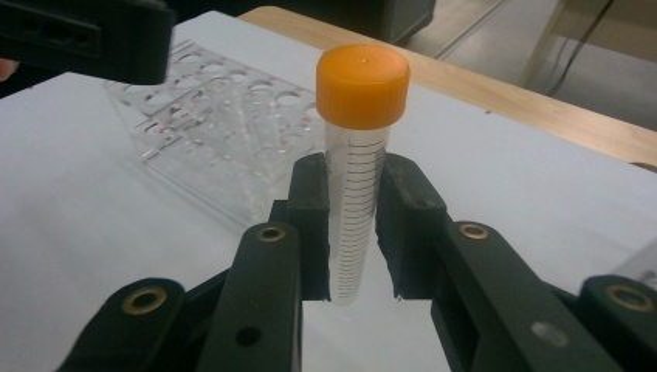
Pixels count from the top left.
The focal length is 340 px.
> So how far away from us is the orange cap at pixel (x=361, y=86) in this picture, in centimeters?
6.1 centimeters.
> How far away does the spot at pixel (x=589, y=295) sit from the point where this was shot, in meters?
0.060 meters.
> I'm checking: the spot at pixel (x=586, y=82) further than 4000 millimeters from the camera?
No.
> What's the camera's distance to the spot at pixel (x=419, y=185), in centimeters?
8.2 centimeters.
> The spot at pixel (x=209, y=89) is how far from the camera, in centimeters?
23.2 centimeters.
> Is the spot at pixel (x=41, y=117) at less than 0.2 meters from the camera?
No.
